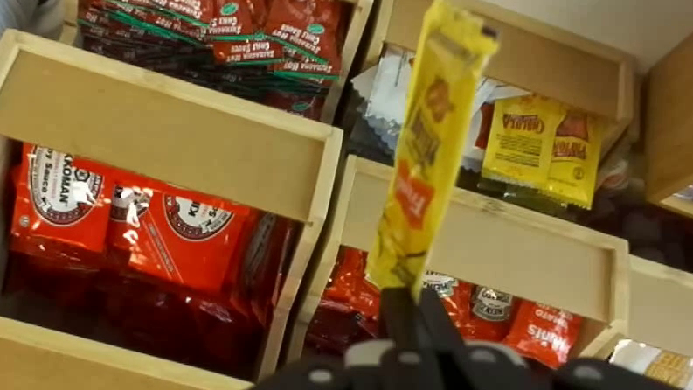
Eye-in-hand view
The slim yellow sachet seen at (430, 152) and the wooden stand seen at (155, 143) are 18.5 centimeters apart.
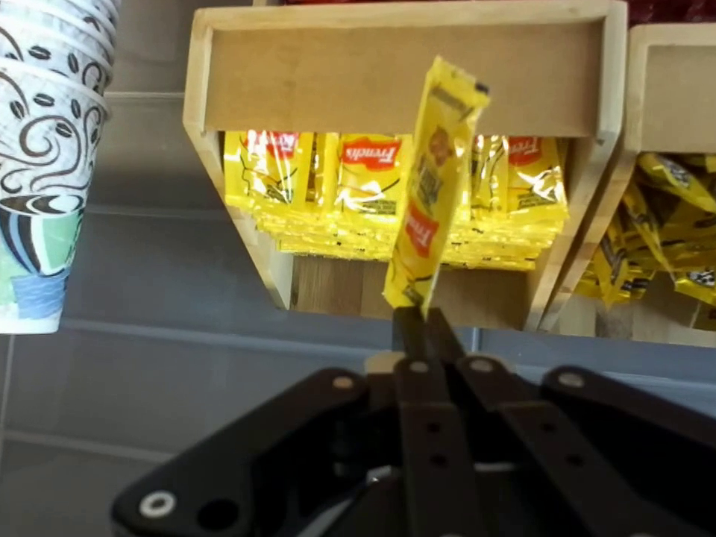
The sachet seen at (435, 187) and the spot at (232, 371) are 34.0 centimeters apart.
